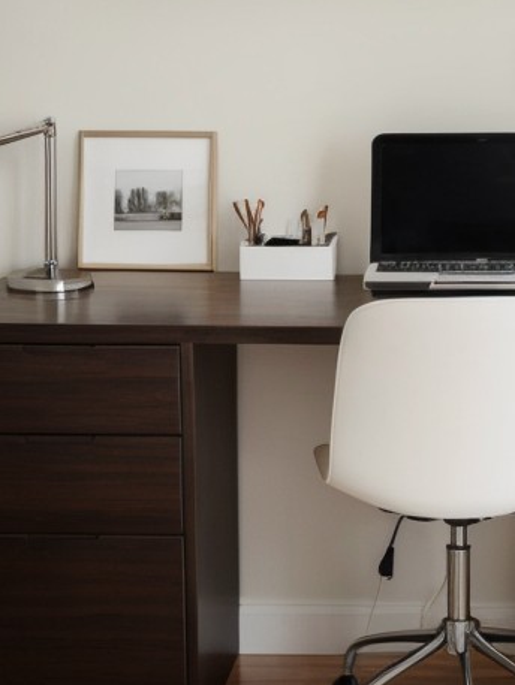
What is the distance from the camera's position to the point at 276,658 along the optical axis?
3.39 m

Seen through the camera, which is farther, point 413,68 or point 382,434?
point 413,68

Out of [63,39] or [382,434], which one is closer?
[382,434]

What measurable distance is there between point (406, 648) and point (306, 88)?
4.05 ft

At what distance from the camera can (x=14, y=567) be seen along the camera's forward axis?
2.94 metres

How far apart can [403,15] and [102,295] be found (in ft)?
2.81

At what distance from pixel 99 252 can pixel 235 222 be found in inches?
11.7

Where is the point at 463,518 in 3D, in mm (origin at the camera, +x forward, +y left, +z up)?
(2647, -355, -302)

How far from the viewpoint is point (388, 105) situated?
3192 mm

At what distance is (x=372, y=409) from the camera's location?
2.56 metres

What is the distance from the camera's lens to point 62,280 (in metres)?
3.11

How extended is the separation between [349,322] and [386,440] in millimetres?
209

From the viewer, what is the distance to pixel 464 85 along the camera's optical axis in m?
3.16

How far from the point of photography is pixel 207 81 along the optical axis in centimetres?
324

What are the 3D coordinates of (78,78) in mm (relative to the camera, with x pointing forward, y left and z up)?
(3268, 384, 567)

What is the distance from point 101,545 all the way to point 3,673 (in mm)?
315

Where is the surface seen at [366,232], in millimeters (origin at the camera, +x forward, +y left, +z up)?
(3243, -231, 234)

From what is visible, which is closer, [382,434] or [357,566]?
[382,434]

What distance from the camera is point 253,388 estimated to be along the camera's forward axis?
10.9 feet

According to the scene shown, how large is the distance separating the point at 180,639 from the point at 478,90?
1.26m

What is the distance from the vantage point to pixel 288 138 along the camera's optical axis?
10.6 ft
